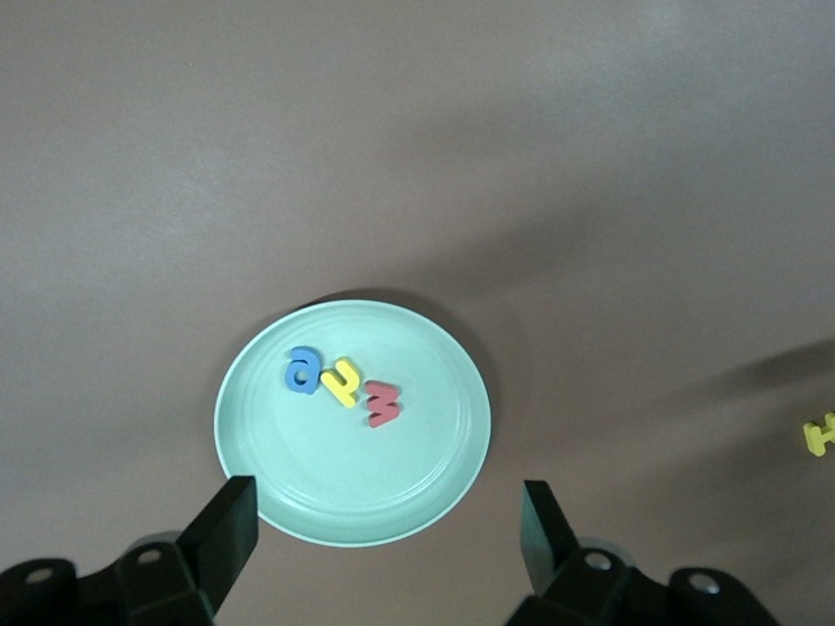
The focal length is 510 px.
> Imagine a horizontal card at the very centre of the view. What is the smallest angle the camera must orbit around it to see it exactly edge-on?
74 degrees.
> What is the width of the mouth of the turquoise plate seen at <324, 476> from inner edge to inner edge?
189 mm.
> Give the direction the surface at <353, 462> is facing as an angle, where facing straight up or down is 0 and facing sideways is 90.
3 degrees.
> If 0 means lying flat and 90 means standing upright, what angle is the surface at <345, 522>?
34 degrees.
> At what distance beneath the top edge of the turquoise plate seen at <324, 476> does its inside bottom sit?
21 mm.
